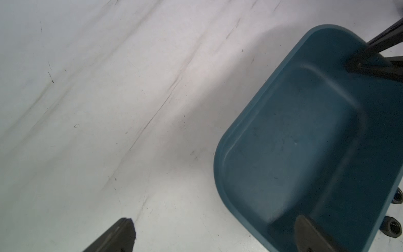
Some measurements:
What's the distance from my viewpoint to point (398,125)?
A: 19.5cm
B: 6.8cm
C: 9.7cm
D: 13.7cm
A
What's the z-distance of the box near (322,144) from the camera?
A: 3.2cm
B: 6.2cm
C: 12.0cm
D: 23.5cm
D
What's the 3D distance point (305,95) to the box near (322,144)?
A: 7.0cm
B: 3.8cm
A
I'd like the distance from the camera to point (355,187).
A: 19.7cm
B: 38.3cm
A
